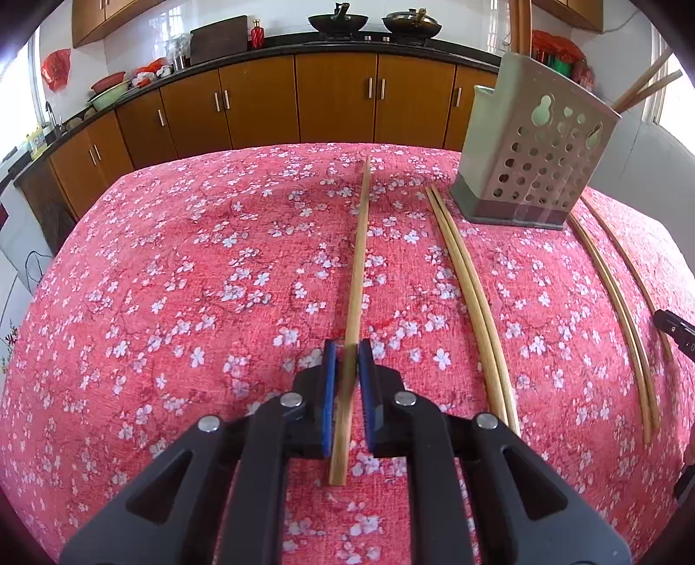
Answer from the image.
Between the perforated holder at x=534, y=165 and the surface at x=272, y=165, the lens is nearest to the perforated holder at x=534, y=165.
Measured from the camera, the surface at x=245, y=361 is 0.13 m away.
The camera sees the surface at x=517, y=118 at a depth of 0.13 m.
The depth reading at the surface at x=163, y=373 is 0.12 m.
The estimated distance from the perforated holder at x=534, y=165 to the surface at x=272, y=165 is 0.25 m.
